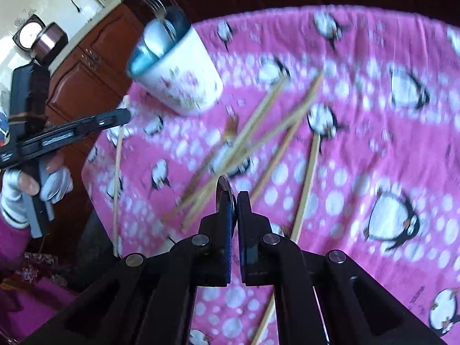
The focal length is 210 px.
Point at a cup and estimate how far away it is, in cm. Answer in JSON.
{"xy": [184, 79], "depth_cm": 26.9}
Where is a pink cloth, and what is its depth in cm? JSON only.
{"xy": [404, 194], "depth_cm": 13.4}
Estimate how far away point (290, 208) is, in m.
0.186
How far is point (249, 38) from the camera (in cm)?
32.0
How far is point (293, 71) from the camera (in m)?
0.274
